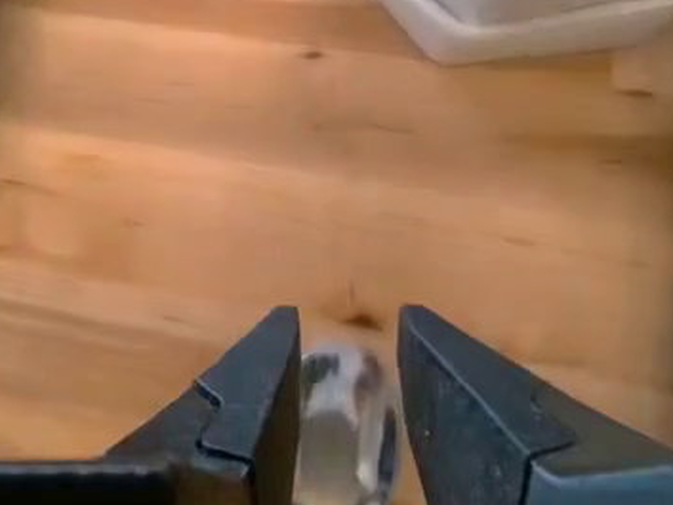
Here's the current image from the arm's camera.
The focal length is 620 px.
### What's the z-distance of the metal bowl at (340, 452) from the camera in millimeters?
It's 174 mm away.

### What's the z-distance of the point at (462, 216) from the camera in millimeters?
It's 195 mm away.

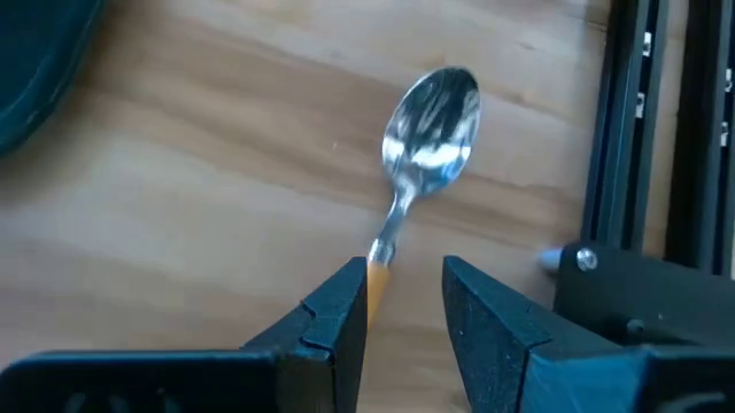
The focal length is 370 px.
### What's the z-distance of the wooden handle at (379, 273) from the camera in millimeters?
It's 173 mm away.

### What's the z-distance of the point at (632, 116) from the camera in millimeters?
It's 199 mm away.

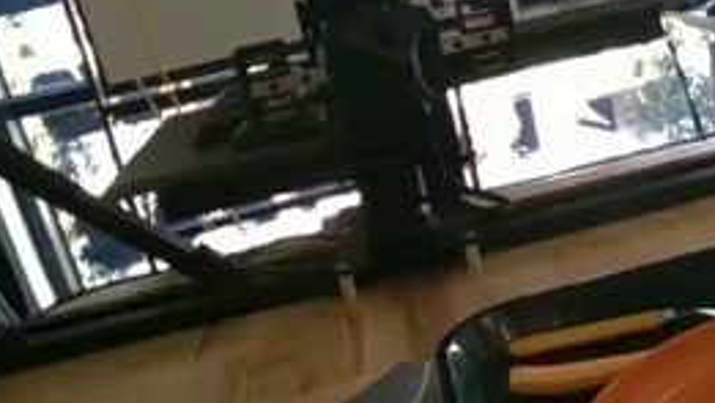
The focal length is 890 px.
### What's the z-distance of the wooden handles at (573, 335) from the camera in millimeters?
It's 545 mm away.

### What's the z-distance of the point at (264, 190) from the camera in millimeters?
It's 1122 mm away.

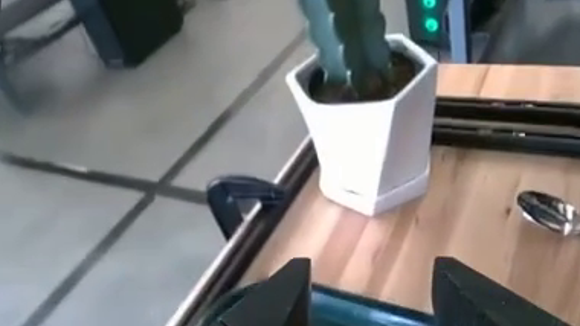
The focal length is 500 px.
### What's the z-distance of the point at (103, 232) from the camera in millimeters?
It's 2155 mm away.

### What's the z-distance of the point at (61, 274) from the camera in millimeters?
It's 2008 mm away.

